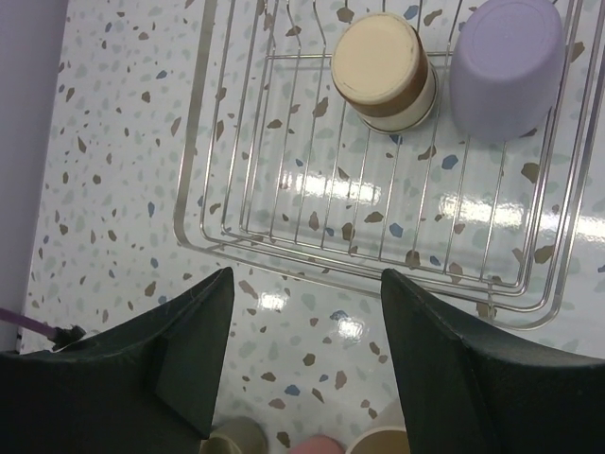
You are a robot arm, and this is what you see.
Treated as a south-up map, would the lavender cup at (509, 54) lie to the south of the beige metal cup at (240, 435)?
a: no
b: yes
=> b
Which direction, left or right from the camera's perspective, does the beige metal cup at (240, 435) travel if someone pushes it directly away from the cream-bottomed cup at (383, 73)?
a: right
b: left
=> b
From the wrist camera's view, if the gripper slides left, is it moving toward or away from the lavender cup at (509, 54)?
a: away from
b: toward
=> a
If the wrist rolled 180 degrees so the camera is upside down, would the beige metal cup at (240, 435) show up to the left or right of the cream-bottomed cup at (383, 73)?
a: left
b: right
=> b
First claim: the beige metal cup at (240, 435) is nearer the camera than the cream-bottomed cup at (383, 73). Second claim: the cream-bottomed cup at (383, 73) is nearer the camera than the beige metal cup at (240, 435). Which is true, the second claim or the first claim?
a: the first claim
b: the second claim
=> b
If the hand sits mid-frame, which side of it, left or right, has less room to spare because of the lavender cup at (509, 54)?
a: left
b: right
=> b
